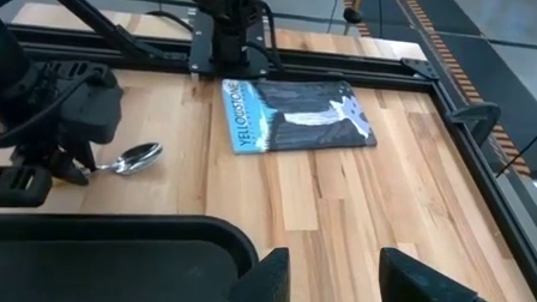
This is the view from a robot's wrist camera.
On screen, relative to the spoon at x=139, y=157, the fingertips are lower.
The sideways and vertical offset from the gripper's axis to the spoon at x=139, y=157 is 21.5 cm to the left and 6.8 cm down.
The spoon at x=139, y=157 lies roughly 43.5 cm from the fingertips.
